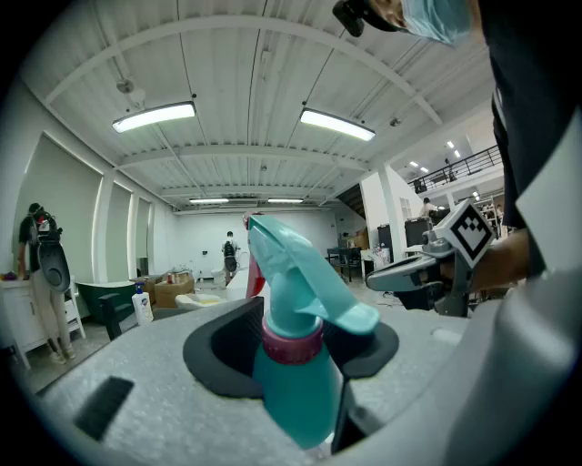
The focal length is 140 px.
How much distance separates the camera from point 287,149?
2.442 m

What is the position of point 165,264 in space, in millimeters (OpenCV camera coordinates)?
(-4005, 1071, 3397)

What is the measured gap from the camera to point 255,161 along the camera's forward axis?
277.2 cm

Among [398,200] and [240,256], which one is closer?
[398,200]

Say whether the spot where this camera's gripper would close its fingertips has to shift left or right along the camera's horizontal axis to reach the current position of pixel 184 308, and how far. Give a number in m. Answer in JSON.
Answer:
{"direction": "left", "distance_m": 1.553}

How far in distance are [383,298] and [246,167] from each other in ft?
12.959

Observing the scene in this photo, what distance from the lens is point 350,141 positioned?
230.4 centimetres

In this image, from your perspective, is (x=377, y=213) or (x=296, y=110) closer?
(x=296, y=110)

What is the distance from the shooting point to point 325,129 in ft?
6.615

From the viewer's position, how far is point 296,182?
4004mm

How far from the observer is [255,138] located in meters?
2.102

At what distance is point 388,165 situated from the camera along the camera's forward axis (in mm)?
2631

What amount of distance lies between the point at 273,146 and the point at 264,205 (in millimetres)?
2805

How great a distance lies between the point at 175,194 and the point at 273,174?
2913mm

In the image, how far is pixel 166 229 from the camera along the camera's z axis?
367.8 cm

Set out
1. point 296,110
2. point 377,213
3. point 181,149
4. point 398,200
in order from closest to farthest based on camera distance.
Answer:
point 296,110 → point 181,149 → point 398,200 → point 377,213

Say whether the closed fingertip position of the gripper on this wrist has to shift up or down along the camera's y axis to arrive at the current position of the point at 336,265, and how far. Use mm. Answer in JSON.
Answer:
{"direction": "down", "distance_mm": 1067}

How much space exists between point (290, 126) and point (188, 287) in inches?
147.63

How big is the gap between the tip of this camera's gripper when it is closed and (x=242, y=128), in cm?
253.0

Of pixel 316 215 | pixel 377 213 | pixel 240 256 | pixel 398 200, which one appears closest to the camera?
pixel 398 200

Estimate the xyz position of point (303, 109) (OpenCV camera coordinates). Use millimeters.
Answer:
(142, -1447, 1328)

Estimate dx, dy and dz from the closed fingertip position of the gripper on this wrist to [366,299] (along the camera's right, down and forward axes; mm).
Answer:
(1391, 1232, 2100)

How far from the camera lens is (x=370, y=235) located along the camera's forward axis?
349.1cm

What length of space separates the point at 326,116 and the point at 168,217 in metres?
5.334

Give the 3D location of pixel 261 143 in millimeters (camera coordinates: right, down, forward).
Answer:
(-546, -1597, 2240)

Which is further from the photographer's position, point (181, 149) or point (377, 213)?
point (377, 213)

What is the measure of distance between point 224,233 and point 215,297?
297.9 cm
